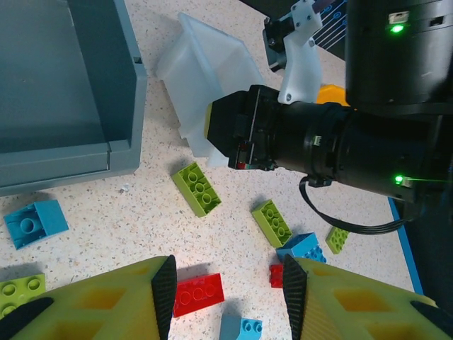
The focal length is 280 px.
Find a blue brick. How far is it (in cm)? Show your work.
Location: (41, 219)
Edges: (29, 205), (42, 238)
Apparent span = √((42 - 29)² + (238 - 205)²) = 35 px
True span ≈ 3.0 cm
Depth = focal length · true span / apparent span = 280 · 3.0 / 35 = 24.0 cm
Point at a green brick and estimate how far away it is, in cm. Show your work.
Location: (192, 183)
Edges: (183, 169), (210, 211)
Apparent span = √((210 - 183)² + (211 - 169)²) = 50 px
True span ≈ 6.4 cm
Depth = focal length · true span / apparent span = 280 · 6.4 / 50 = 35.8 cm
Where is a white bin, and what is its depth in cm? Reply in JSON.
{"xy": [208, 65], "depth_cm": 30.1}
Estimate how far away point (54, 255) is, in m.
0.255
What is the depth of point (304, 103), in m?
0.216
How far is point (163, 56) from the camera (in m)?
0.348
